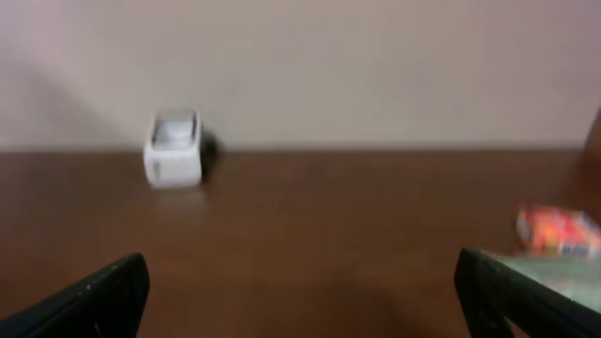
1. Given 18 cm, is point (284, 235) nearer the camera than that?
no
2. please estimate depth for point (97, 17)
53.4 cm
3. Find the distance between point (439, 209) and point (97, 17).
65.5 cm
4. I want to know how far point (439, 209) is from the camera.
43.6 cm
